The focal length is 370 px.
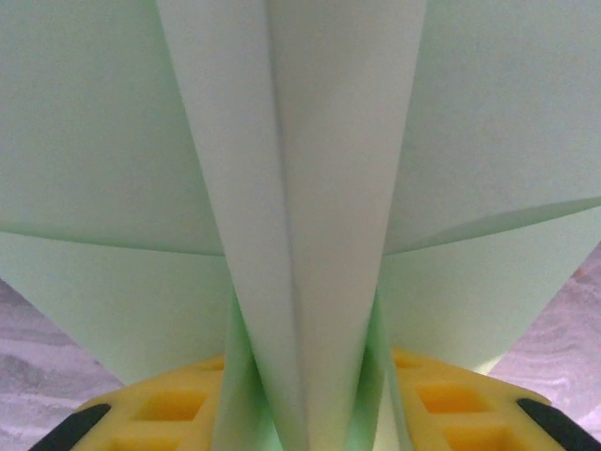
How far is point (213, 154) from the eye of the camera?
7.1cm

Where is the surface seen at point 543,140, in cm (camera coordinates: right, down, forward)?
(5.2, -1.9, 7.9)

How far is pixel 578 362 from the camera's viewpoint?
93 mm

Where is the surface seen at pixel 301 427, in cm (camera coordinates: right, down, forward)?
(-0.1, 4.5, 8.1)

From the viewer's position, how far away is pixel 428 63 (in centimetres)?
7.6

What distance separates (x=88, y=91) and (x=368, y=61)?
0.058m

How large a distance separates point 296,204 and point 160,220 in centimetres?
3.6

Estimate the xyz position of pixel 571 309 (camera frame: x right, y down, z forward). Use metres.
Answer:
(0.066, 0.021, 0.090)

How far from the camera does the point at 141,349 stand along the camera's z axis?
8.9 cm

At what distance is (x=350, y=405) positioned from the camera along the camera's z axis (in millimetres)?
87

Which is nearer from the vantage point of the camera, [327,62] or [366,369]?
[327,62]

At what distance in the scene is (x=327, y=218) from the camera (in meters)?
0.070

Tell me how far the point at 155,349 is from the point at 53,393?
0.032 m

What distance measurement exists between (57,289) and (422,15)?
0.330ft

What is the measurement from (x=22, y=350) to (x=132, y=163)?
0.188 ft

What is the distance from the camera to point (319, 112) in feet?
0.211

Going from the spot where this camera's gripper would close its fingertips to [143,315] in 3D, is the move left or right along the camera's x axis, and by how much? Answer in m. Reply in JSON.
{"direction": "left", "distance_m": 0.040}

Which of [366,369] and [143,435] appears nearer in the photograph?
[143,435]

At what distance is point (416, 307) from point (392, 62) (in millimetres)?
54

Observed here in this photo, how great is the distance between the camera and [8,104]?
0.253 ft

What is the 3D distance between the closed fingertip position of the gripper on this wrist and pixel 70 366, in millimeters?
61

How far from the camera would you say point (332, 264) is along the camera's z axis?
73 millimetres

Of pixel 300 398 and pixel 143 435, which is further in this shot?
pixel 300 398

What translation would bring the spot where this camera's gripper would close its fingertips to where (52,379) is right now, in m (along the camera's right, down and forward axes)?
(-0.066, 0.004, 0.001)
